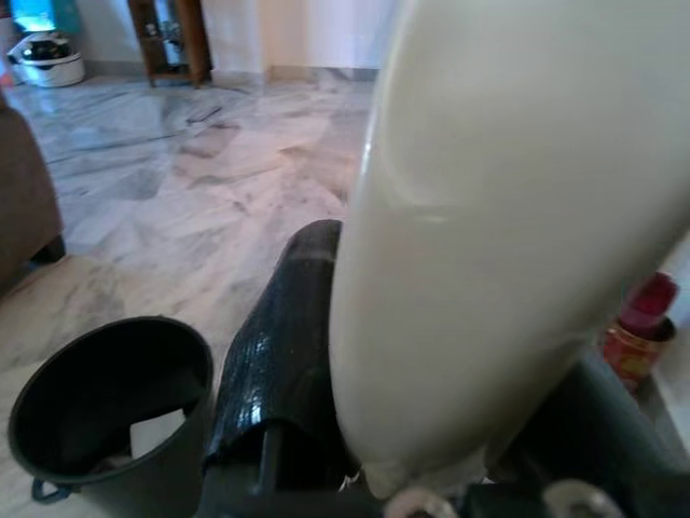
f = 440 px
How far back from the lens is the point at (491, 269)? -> Maybe 6.5 cm.
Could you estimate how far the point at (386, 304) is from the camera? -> 8.3 cm from the camera.
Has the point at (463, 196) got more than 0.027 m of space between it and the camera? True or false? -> True.
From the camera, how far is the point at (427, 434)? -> That's 7.9 cm.
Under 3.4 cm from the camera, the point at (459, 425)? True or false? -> False.
